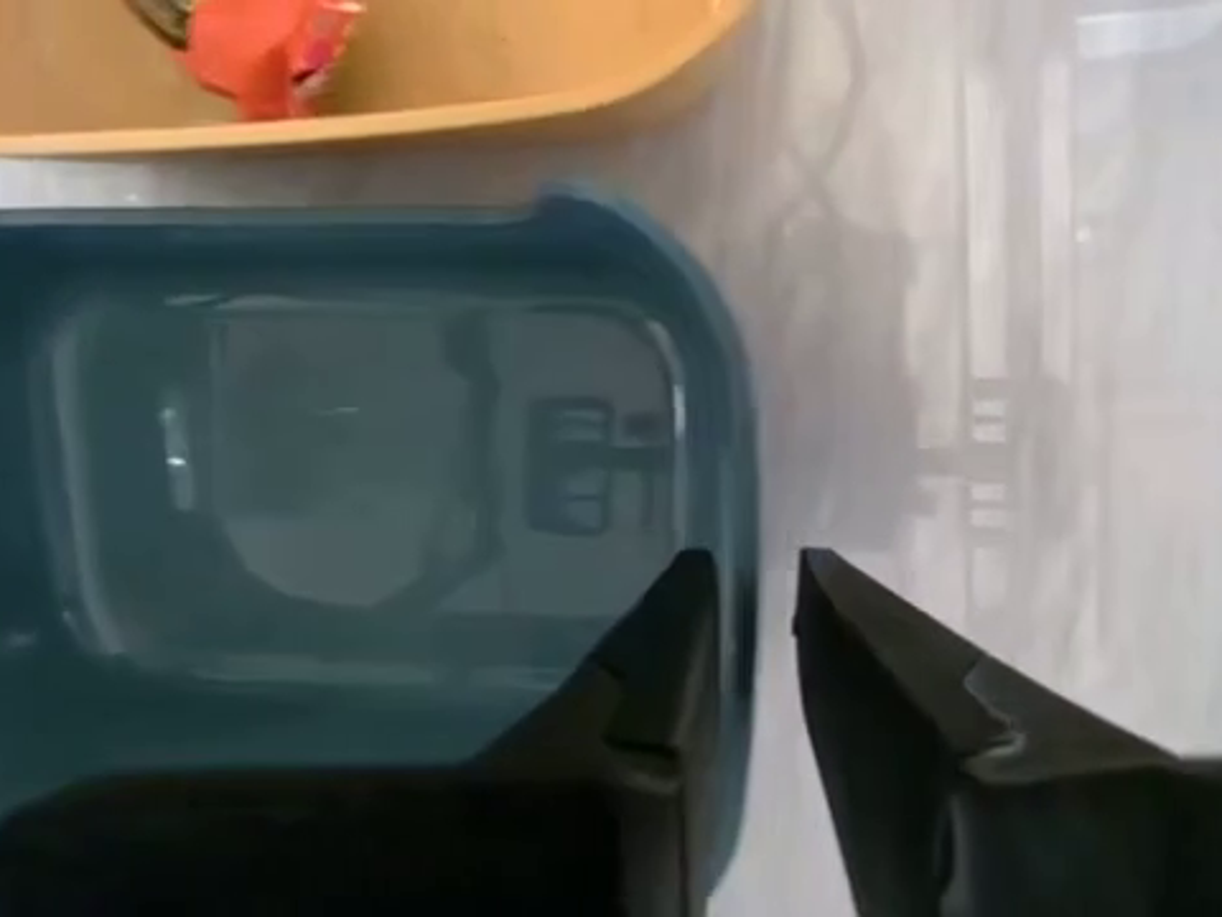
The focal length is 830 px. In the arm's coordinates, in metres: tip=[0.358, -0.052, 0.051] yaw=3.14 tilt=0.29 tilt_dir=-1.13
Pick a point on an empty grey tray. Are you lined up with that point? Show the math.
Empty grey tray: pixel (24, 739)
Where the gripper would land: (771, 528)
Gap right in the picture ~ -0.132 m
Gap up in the picture ~ -0.035 m
Picture right, in the arm's axes = (cos(yaw), sin(yaw)) = (cos(3.14), sin(3.14)) = (-1.000, 0.002)
Picture up, in the arm's axes = (-sin(yaw), cos(yaw)) = (-0.002, -1.000)
Move = gap right * picture right + gap up * picture up = -0.132 * (-1.000, 0.002) + (-0.035) * (-0.002, -1.000) = (0.132, 0.035) m
Goal = tip + move = (0.358, -0.052) + (0.132, 0.035) = (0.490, -0.017) m
Length of the move = sqrt(0.132**2 + 0.035**2) = 0.137 m
Lined up (within 0.02 m)? 0.137 >= 0.02, so no
